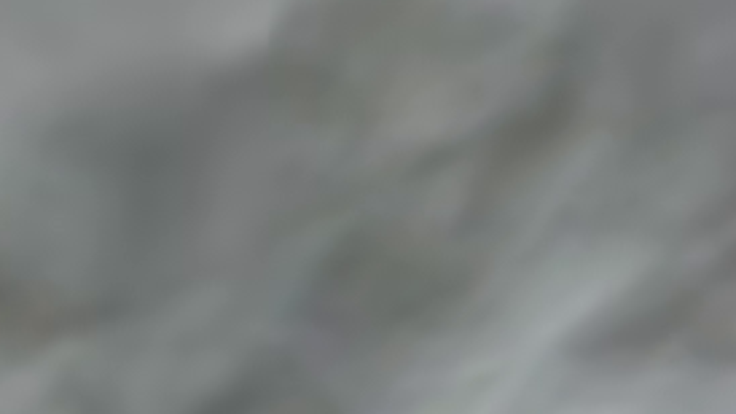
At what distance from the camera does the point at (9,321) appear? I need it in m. 0.130
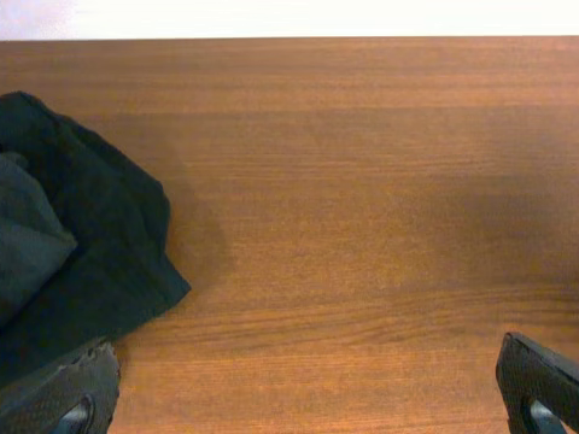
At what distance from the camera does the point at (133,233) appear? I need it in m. 0.305
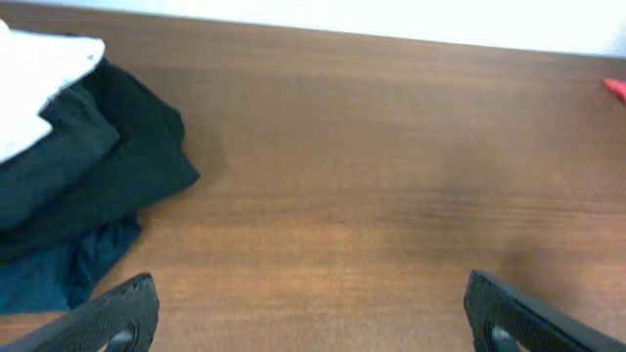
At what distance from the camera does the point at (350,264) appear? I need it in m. 0.351
